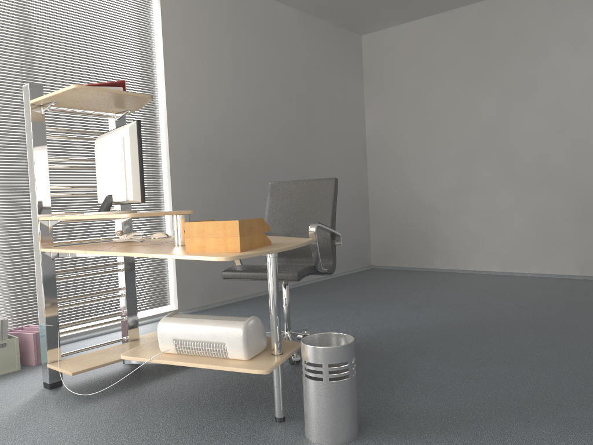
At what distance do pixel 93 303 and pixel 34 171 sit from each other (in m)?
1.50

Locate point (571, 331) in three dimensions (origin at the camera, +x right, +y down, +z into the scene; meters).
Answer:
(1.75, 0.69, 3.27)

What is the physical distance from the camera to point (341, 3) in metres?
5.48

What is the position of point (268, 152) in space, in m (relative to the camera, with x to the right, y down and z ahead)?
(-0.28, -0.71, 5.21)

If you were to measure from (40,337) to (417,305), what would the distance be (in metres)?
2.82

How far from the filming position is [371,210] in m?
6.65

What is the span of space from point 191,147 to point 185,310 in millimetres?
1400

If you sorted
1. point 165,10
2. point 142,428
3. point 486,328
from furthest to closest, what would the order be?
point 165,10 > point 486,328 > point 142,428

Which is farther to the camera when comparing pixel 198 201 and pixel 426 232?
pixel 426 232

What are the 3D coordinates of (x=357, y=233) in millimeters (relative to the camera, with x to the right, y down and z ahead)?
(760, 142, 6446)

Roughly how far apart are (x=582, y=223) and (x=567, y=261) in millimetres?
406

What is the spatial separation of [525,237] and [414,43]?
2.60 m

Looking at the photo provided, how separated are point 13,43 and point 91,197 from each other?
114cm

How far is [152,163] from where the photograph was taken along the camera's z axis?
422 cm

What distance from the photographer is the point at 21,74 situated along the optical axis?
135 inches

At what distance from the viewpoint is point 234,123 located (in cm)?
484

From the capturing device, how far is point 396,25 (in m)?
6.25

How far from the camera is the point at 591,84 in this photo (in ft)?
16.4

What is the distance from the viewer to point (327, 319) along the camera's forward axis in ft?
12.8

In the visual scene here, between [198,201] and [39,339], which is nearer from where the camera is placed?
[39,339]

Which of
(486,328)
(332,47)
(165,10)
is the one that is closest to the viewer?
(486,328)

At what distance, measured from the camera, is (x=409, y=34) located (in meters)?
6.17
